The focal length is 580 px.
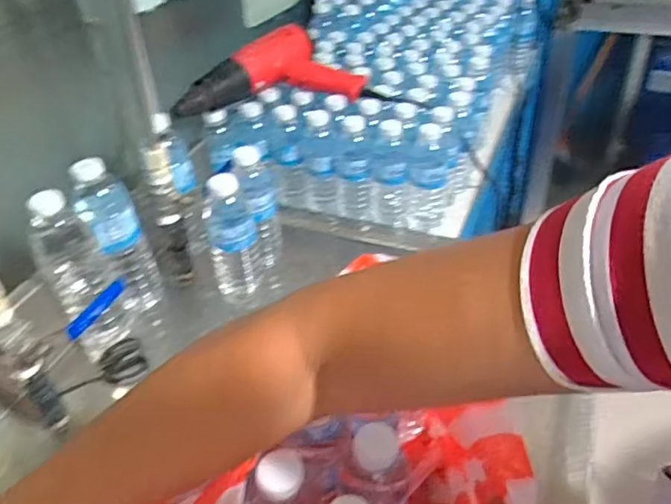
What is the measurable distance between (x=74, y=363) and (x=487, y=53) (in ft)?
2.697

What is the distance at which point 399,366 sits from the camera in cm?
29.1

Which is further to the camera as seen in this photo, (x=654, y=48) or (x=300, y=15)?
(x=654, y=48)

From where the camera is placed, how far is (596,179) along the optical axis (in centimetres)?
230.2

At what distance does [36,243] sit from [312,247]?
0.366 m

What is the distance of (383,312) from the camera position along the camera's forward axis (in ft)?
0.944

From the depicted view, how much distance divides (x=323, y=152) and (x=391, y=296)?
644 mm

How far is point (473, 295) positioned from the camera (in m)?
0.261

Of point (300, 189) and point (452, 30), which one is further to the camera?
point (452, 30)

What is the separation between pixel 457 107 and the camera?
89.0cm

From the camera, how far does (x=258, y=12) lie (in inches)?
45.90

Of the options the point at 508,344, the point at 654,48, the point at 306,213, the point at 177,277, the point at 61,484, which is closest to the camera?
the point at 508,344

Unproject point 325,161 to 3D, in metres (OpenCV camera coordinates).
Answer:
(-0.016, -0.141, 0.906)

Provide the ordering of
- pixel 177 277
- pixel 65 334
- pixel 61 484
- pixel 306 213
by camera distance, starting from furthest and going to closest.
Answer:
1. pixel 306 213
2. pixel 177 277
3. pixel 65 334
4. pixel 61 484

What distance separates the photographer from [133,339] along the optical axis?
70.5 centimetres

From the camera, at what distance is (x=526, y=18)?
4.171ft

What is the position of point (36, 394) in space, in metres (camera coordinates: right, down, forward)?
(-0.301, 0.143, 0.587)

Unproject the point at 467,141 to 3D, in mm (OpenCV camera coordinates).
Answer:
(209, -175, 918)

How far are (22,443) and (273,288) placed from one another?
12.96 inches

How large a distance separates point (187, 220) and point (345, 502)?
1.629ft

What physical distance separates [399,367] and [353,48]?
2.964ft

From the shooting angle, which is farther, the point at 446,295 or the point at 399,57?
the point at 399,57

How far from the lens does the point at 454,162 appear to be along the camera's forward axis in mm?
913
